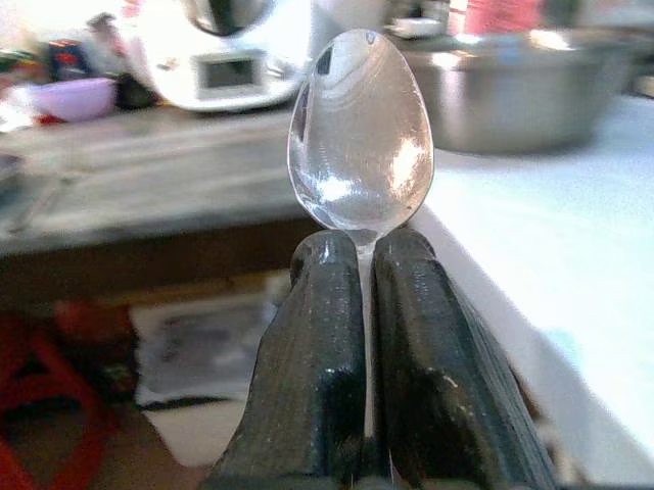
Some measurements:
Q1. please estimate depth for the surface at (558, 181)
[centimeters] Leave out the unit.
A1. 35.6

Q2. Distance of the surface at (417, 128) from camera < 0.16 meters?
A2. yes

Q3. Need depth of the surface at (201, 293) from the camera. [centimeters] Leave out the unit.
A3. 96.8

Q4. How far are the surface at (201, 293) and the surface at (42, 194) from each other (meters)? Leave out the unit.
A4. 0.558

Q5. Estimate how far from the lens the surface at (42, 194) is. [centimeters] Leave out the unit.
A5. 43.9

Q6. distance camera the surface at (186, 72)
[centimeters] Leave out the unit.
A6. 69.3

